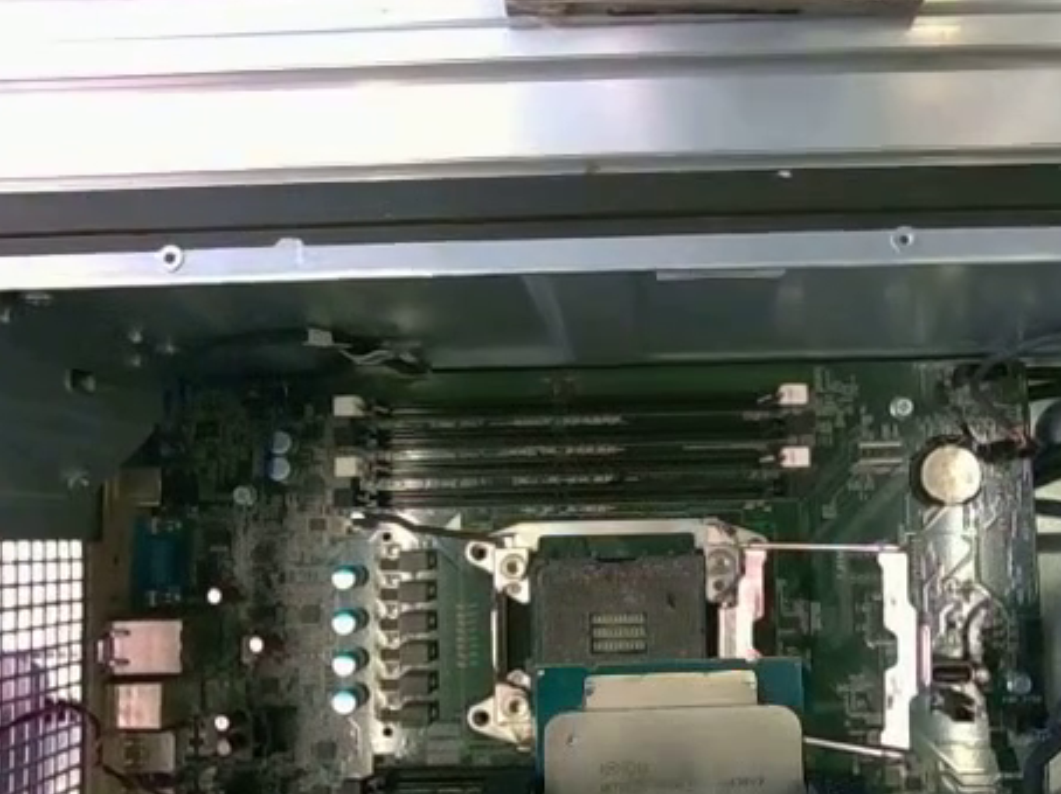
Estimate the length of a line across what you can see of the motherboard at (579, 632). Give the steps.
Actual span ~ 28.1 cm
Opposite edges: (179, 638), (1037, 626)
Apparent span = sqrt((1037 - 179)**2 + (638 - 626)**2) = 858 px
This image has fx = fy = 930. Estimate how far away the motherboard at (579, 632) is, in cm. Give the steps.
Distance = focal length * actual span / apparent span = 930 * 28.1 / 858 = 30.5 cm
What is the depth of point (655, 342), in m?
0.292
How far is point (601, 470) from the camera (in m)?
0.318
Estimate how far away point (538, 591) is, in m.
0.314
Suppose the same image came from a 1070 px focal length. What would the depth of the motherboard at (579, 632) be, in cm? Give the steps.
Distance = focal length * actual span / apparent span = 1070 * 28.1 / 858 = 35.0 cm
